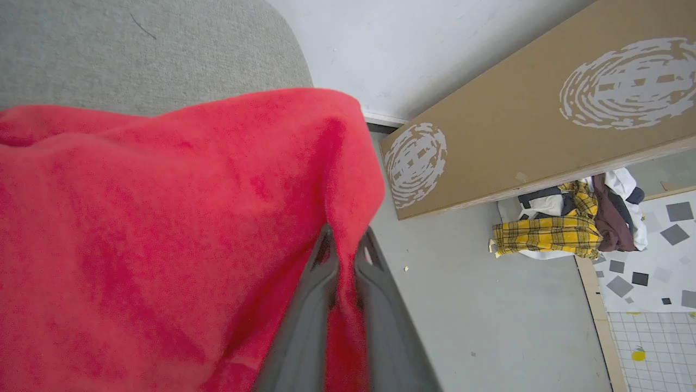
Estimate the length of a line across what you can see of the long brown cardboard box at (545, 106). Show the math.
True size ≈ 23.5 cm
Endpoints: (529, 43), (565, 180)
Apparent size = √((565 − 529)² + (180 − 43)²) = 142 px
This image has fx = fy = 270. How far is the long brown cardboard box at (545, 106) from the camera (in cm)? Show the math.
Distance from the camera = focal length × true size ÷ apparent size = 270 × 23.5 ÷ 142 = 44.7 cm
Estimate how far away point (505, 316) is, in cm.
85.0
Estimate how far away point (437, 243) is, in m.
0.77
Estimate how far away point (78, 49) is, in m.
0.14
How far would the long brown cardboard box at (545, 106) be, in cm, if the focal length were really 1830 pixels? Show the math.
Distance from the camera = focal length × true size ÷ apparent size = 1830 × 23.5 ÷ 142 = 302.9 cm
